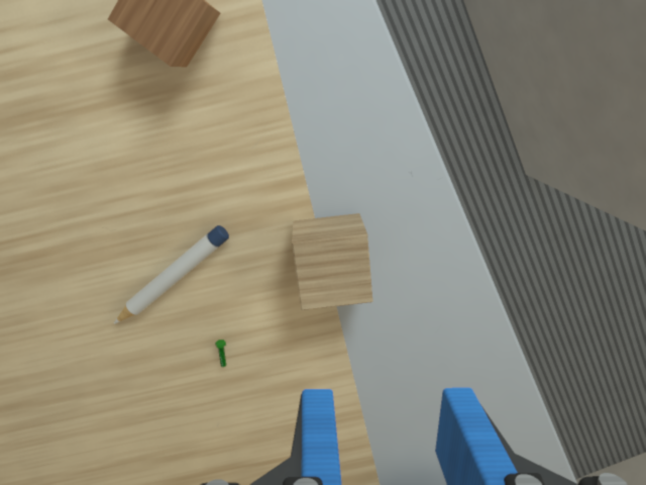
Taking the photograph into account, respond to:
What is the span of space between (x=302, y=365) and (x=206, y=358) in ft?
0.210

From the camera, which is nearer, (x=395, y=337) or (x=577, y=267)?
(x=395, y=337)

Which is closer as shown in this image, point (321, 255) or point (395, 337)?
point (321, 255)

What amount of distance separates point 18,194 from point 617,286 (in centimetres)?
143.3

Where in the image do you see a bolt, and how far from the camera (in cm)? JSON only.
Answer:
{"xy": [220, 348], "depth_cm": 30.7}

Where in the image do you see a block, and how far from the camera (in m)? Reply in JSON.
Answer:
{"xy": [332, 261], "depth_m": 0.251}

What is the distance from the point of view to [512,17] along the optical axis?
864mm

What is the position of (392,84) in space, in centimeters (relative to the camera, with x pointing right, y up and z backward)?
(3.8, 8.7, -26.1)

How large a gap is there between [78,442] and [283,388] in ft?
0.497

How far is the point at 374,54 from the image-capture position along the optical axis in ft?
0.838

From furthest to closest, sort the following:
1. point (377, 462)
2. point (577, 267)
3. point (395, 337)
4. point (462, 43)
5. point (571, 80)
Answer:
point (577, 267) → point (462, 43) → point (571, 80) → point (377, 462) → point (395, 337)

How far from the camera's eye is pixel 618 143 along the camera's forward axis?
0.726 meters

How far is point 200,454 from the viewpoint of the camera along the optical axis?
1.121 ft

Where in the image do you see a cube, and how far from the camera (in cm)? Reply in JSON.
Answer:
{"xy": [167, 26], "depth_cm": 21.6}

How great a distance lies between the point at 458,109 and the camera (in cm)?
112.4

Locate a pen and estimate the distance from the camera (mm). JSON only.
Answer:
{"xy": [175, 272], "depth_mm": 282}

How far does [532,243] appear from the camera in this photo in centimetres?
124.8

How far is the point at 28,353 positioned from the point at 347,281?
0.218m

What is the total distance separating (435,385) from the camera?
1.086 ft

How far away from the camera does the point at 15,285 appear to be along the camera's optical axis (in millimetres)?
292

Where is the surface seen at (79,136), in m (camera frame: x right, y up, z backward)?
(-0.136, 0.059, -0.263)
